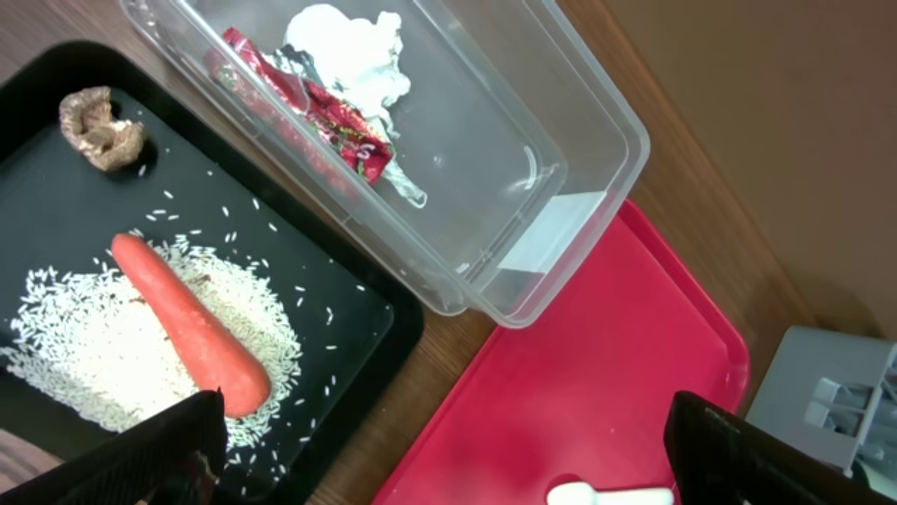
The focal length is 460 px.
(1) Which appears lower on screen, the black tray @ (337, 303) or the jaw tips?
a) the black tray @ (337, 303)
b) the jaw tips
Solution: b) the jaw tips
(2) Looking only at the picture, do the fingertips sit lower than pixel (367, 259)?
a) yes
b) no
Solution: a) yes
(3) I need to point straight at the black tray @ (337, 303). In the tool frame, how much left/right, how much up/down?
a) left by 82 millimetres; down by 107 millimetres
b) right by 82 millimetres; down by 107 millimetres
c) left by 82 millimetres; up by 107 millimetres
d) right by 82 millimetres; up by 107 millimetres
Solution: a) left by 82 millimetres; down by 107 millimetres
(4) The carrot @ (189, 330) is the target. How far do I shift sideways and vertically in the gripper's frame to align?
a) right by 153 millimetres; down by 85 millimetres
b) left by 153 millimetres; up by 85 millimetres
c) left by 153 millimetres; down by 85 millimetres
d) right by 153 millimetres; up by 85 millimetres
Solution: c) left by 153 millimetres; down by 85 millimetres
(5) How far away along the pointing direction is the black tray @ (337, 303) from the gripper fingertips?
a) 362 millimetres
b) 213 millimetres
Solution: b) 213 millimetres
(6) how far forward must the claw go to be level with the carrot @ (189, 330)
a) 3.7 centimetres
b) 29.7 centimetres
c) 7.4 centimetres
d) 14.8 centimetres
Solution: d) 14.8 centimetres
